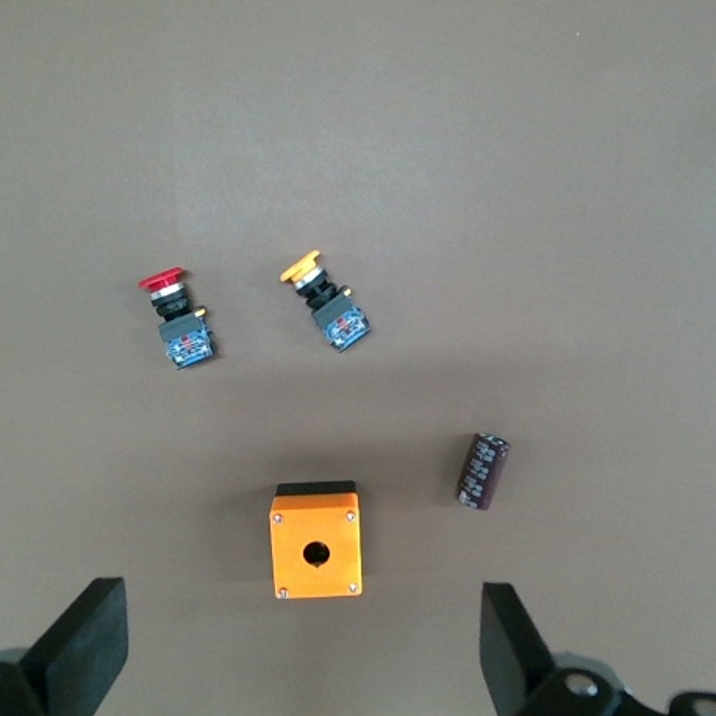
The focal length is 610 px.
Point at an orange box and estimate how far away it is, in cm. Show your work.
Position in the image: (311, 515)
Endpoints: (313, 484), (317, 596)
Size in the image = √((317 - 313)² + (596 - 484)²) = 112 px
Real size ≈ 9.5 cm
Depth = focal length × real size / size in the image = 610 × 9.5 / 112 = 51.7 cm
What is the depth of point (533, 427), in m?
0.542
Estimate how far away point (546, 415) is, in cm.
54.0
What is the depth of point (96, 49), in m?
0.474
